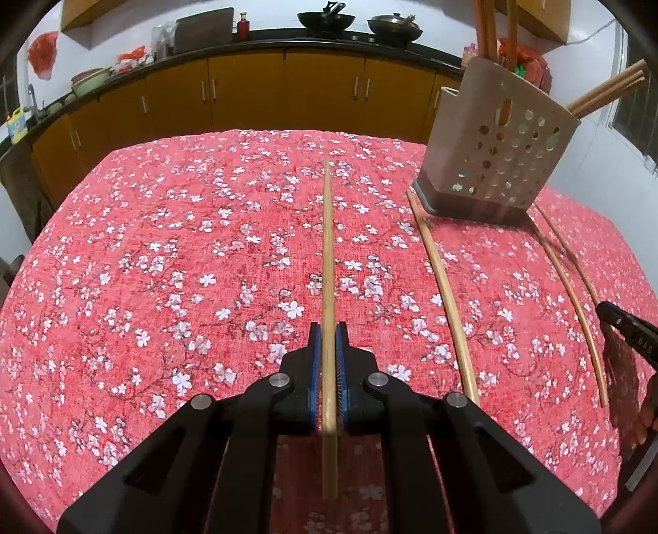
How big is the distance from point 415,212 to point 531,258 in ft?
0.429

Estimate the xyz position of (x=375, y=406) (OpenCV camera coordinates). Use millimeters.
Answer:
(14, 41, 65)

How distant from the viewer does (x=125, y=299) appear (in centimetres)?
12.7

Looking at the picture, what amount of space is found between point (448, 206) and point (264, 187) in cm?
16.4

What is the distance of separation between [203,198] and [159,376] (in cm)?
15.1

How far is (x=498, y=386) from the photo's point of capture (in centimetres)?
11.4

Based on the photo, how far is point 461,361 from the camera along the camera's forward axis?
12.2cm

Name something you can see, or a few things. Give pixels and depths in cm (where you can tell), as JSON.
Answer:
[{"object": "red flowered tablecloth", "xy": [165, 247], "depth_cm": 15.8}, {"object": "bamboo chopstick", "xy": [328, 247], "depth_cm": 16.5}, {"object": "beige perforated utensil holder", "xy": [498, 164], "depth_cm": 16.6}, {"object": "window", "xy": [638, 119]}]

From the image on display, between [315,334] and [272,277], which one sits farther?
[272,277]

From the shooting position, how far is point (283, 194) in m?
0.206

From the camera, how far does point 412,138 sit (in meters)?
1.247

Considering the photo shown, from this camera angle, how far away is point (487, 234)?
20.3 cm

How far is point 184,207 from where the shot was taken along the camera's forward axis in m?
0.187

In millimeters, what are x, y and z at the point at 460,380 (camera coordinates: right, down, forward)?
(73, 63, 117)

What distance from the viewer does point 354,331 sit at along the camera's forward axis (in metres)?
0.133

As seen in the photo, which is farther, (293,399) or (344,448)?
(344,448)

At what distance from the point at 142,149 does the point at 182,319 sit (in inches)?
11.90
